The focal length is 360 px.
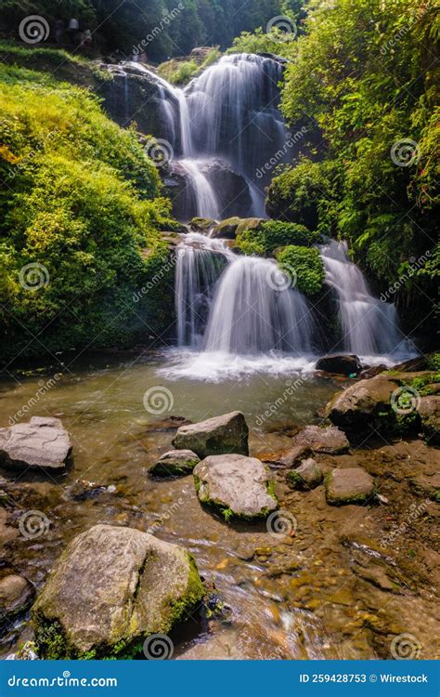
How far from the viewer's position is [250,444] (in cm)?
516

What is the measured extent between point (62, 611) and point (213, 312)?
9025 mm

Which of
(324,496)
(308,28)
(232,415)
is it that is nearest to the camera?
(324,496)

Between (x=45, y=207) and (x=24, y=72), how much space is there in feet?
30.5

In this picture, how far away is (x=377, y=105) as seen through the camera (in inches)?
318

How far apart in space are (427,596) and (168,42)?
37.1 metres

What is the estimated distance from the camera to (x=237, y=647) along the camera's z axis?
7.55 feet

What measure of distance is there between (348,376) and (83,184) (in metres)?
7.91

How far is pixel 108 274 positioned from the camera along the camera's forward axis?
895 cm

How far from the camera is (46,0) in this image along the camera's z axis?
17969 millimetres

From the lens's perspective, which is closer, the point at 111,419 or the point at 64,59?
the point at 111,419

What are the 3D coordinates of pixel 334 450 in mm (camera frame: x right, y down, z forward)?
(1556, 1380, 4879)

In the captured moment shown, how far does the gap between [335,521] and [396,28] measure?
927 cm

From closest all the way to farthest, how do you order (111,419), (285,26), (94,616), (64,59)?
(94,616)
(111,419)
(64,59)
(285,26)

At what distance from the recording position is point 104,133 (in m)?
11.8

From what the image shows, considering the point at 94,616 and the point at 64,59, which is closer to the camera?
the point at 94,616

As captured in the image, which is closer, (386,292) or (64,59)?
(386,292)

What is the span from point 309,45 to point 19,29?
15.1m

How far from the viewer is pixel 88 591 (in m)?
2.25

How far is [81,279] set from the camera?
8469 mm

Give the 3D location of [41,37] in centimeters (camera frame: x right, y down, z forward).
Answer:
(-905, -1572, 1820)

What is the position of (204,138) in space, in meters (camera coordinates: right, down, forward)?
(-0.86, -11.86, 20.28)

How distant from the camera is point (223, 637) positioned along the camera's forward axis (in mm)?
2352
